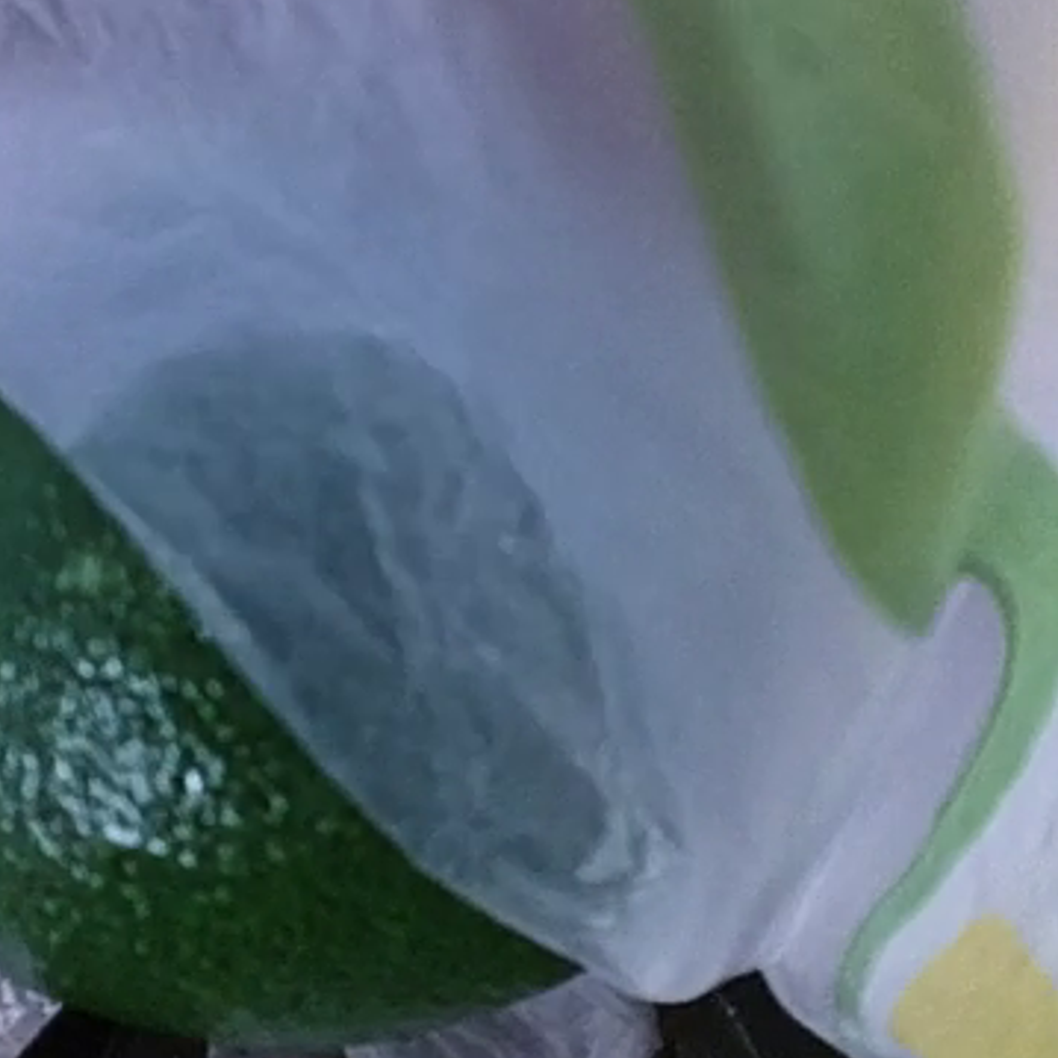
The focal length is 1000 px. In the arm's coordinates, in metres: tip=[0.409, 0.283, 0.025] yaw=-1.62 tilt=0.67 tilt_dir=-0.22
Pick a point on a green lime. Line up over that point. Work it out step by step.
Green lime: pixel (10, 750)
Where the gripper would land: (422, 953)
Offset right in the image ≈ -0.033 m
Offset up in the image ≈ 0.024 m
Image right, in the arm's axes = (cos(yaw), sin(yaw)) = (cos(-1.62), sin(-1.62)) = (-0.049, -0.999)
Image up, in the arm's axes = (-sin(yaw), cos(yaw)) = (0.999, -0.049)
Move = offset right · image right + offset up · image up = -0.033 · (-0.049, -0.999) + 0.024 · (0.999, -0.049) = (0.026, 0.032) m
Target = tip + move = (0.409, 0.283) + (0.026, 0.032) = (0.435, 0.315) m
Length of the move = √(0.026² + 0.032²) = 0.041 m
Lined up before the move (within 0.02 m)? 0.041 ≥ 0.02, so no
